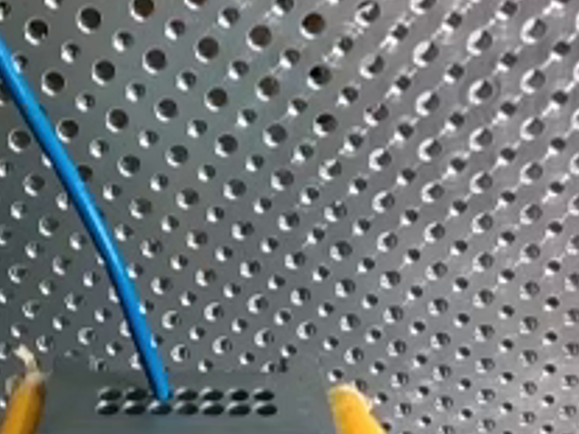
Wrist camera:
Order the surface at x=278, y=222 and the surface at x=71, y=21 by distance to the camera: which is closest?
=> the surface at x=71, y=21
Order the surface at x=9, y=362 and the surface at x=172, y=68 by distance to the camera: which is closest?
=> the surface at x=172, y=68
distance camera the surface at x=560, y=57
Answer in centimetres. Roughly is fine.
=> 34 centimetres
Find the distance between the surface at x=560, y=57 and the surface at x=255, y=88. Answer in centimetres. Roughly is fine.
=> 12 centimetres
